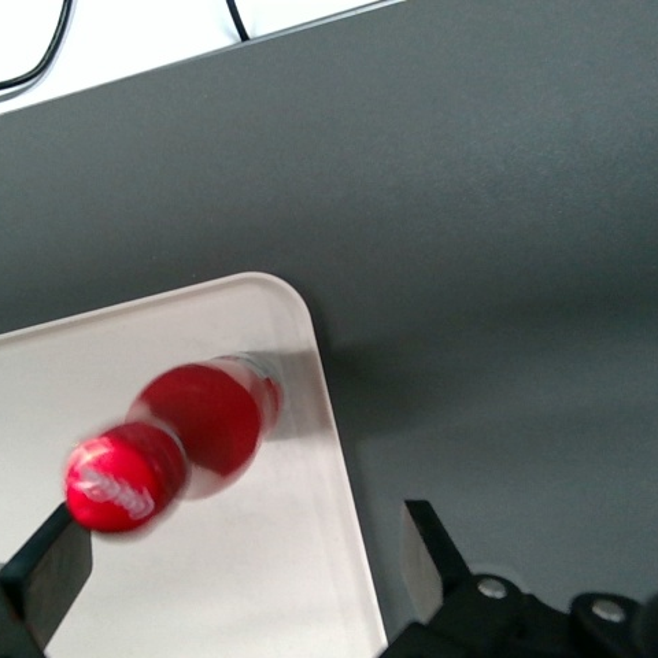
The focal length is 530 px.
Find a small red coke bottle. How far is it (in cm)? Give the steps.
Position in the image: (195, 425)
Edge pixels: (145, 389), (199, 496)
Apparent size = √((199 - 145)² + (496 - 389)²) = 120 px
Physical size ≈ 4.0 cm
Depth = focal length · physical size / apparent size = 530 · 4.0 / 120 = 17.7 cm
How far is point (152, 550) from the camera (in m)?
0.316
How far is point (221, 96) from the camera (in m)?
0.312
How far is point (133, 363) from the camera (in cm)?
31.7
